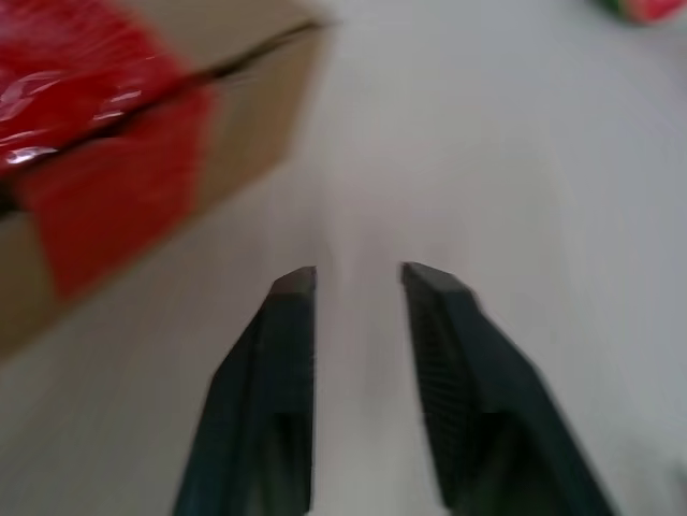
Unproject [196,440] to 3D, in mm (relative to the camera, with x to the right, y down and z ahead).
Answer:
(-19, 25, 58)

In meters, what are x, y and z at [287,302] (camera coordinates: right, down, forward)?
(-0.009, 0.008, 0.076)

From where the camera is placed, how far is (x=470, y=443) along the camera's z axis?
0.203 ft

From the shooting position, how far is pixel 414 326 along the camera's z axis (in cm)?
8.6

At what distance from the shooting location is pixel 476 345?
0.066 m

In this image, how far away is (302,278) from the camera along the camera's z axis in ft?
0.290

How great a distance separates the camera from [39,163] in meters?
0.084

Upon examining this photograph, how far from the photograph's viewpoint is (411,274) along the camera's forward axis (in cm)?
9.1

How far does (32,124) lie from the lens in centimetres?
8.5

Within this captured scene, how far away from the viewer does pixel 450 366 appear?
0.066 metres

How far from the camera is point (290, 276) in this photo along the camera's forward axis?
0.300 ft
